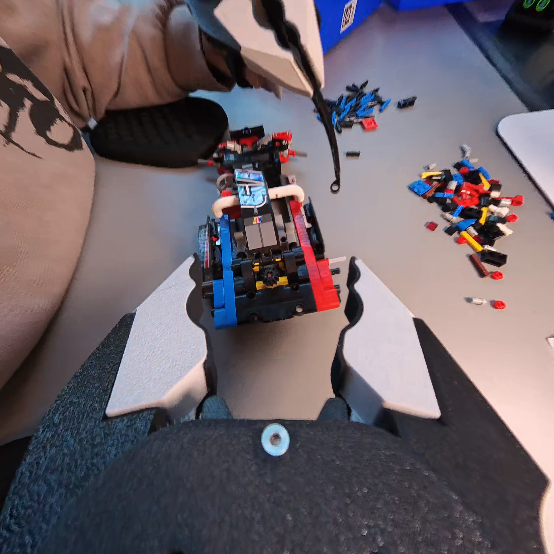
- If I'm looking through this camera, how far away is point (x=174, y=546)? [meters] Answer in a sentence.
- The photo places point (x=174, y=546) at a depth of 0.037 m.
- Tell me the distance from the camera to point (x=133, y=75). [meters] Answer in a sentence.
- The camera is separated from point (x=133, y=75) by 0.301 m.
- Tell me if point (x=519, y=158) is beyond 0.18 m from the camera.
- yes
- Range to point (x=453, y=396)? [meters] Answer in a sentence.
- Point (x=453, y=396) sits 0.062 m from the camera.
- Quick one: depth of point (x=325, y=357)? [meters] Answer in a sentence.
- Measured from the camera, point (x=325, y=357) is 0.192 m away.
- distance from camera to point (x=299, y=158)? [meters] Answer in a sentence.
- The depth of point (x=299, y=158) is 0.292 m.
